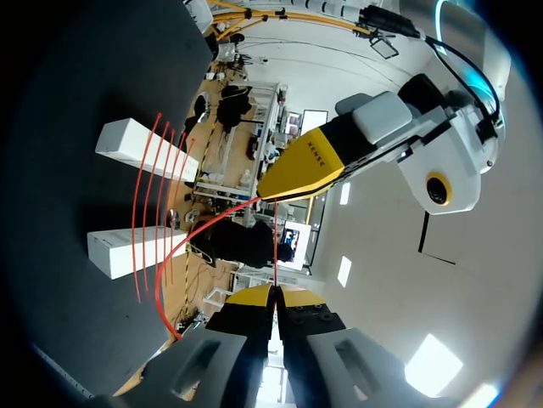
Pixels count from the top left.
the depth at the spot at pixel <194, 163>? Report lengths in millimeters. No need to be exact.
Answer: 449 millimeters
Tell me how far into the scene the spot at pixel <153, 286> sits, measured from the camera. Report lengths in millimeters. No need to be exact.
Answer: 456 millimeters
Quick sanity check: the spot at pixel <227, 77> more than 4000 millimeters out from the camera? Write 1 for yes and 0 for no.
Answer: 0
